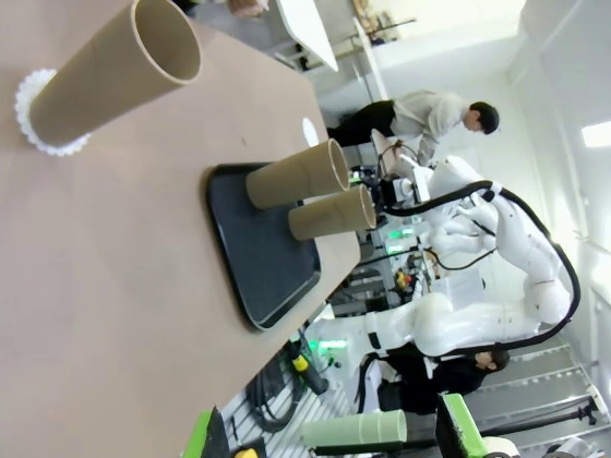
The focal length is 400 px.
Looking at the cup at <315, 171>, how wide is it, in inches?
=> 2.8 inches
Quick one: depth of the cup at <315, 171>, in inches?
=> 23.4 inches
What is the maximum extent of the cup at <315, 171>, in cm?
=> 17.2 centimeters
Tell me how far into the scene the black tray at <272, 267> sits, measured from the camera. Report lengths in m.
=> 0.680 meters
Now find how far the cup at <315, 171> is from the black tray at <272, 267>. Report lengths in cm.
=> 18.5 centimeters
